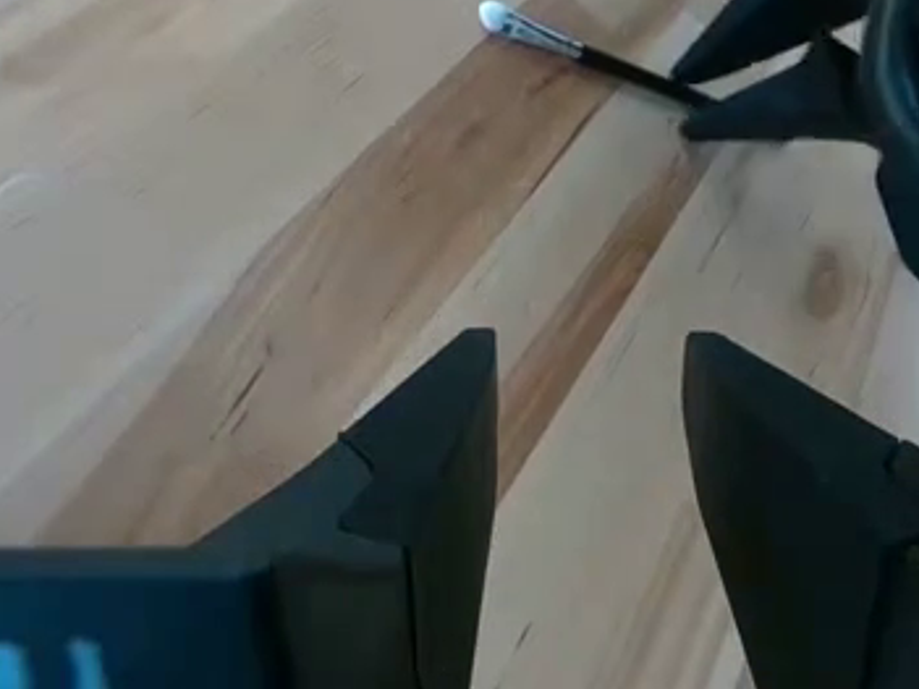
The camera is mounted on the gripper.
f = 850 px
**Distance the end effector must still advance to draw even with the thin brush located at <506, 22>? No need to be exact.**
19 cm.

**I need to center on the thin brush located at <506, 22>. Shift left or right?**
Left.

